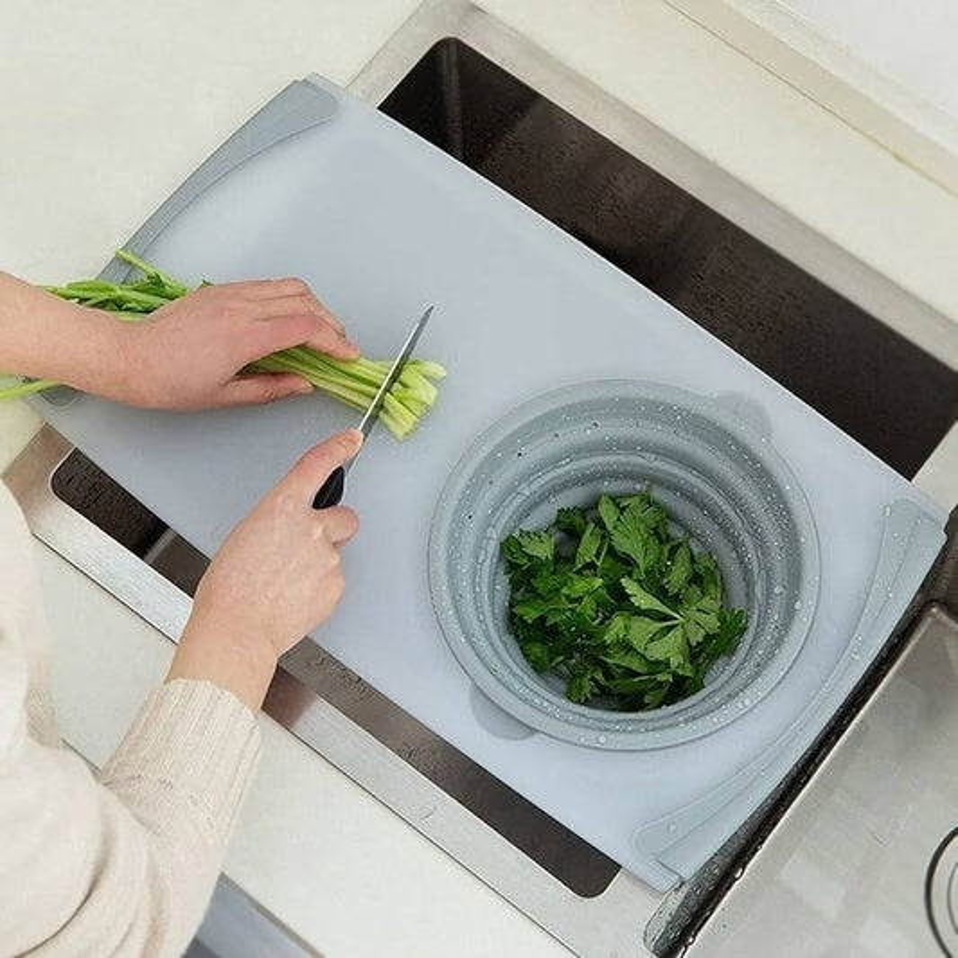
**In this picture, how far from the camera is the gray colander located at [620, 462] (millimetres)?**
1402 millimetres

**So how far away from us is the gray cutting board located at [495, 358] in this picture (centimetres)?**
139.4 centimetres

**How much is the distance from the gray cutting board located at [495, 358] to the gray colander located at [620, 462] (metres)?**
0.107 metres

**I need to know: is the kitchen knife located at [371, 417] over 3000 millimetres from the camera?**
Nope

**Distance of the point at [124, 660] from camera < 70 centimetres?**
Nope

